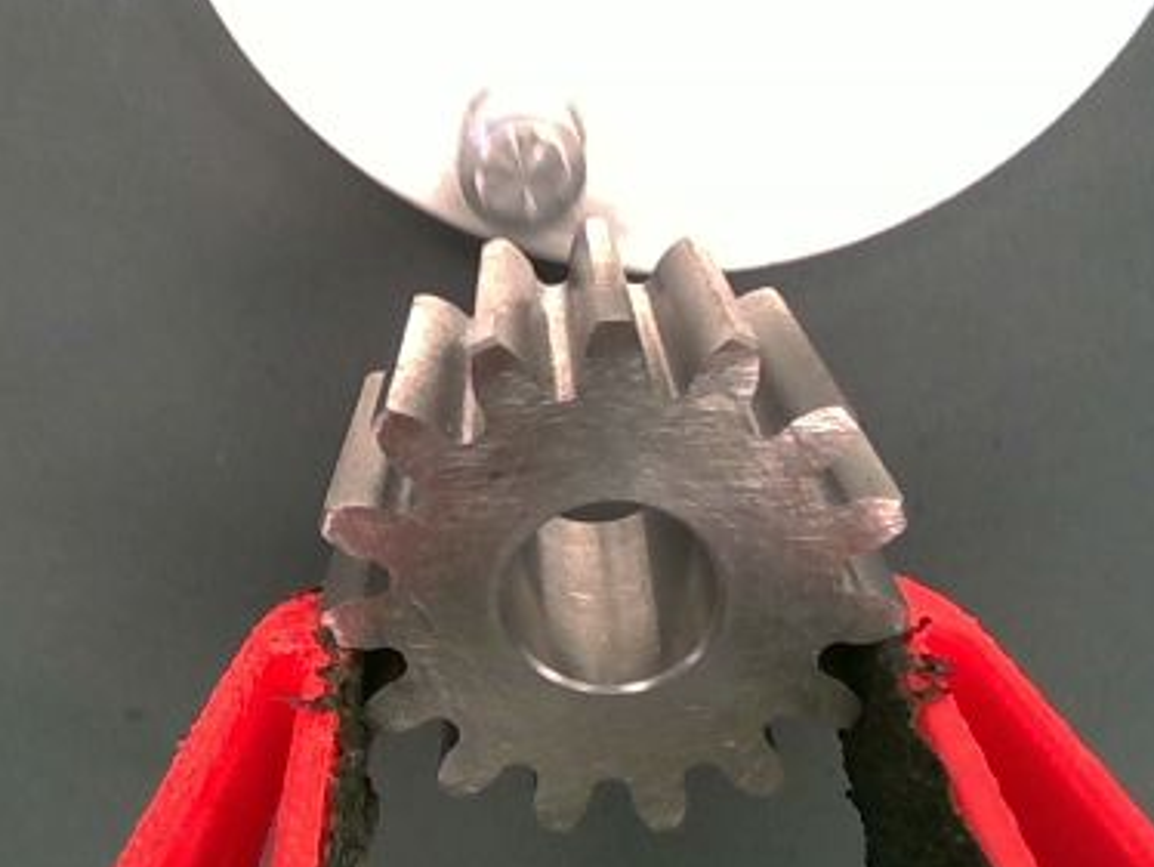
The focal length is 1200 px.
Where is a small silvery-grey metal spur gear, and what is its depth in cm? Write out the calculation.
Location: (606, 448)
Endpoints: (400, 650), (840, 395)
Size in pixels = √((840 - 400)² + (650 - 395)²) = 509 px
Actual size ≈ 3.5 cm
Distance from the camera = focal length · actual size / size in pixels = 1200 · 3.5 / 509 = 8.3 cm
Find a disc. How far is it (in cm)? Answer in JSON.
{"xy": [785, 84], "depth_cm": 15.5}
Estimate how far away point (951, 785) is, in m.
0.072
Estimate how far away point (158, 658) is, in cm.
19.3
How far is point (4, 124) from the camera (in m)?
0.165
